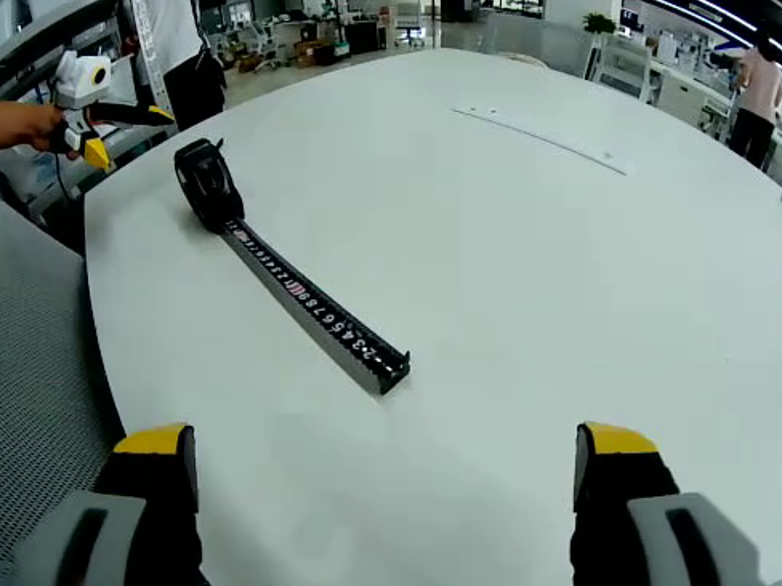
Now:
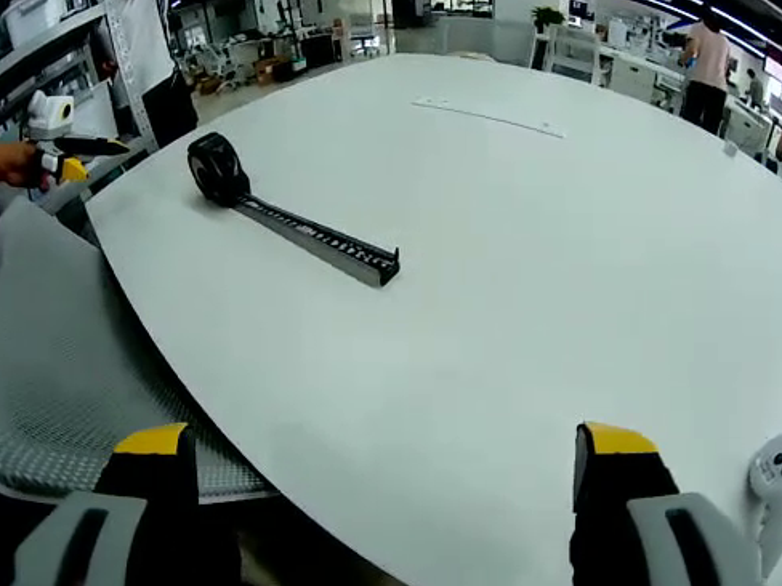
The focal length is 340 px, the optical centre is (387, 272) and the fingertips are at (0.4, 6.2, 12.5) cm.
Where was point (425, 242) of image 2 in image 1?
[440, 314]
